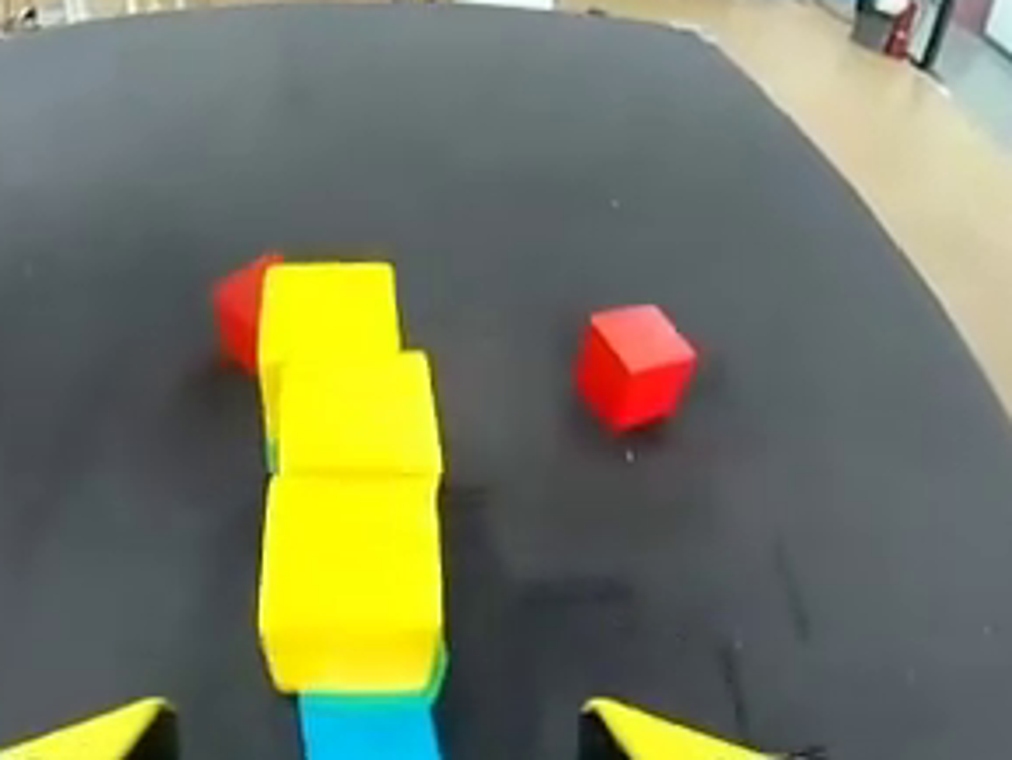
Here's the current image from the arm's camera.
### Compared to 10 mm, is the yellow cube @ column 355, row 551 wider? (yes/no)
yes

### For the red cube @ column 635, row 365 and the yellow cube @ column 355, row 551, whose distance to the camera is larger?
red cube

